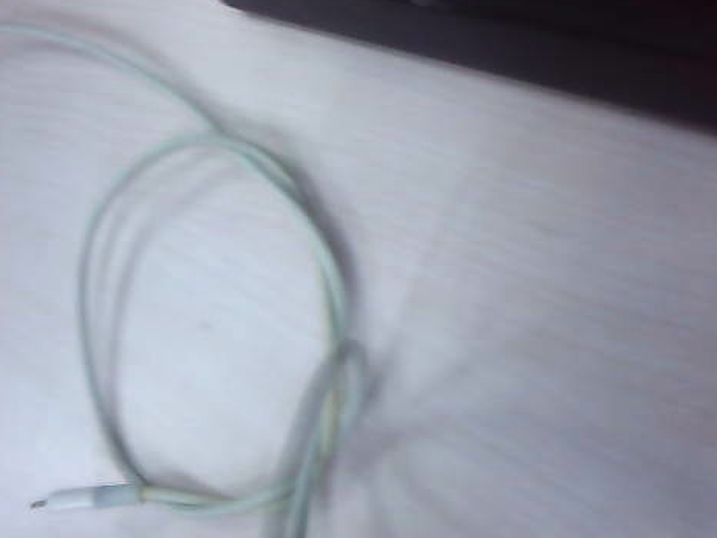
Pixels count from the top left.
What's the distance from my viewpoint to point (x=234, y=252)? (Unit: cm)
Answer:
18.8 cm
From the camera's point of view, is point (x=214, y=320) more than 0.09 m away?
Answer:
Yes
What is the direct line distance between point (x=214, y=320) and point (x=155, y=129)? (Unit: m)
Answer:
0.061 m
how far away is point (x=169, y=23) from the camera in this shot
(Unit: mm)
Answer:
206 mm
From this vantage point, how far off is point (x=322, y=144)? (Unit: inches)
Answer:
6.9 in
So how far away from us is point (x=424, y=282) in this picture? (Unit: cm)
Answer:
16.0 cm
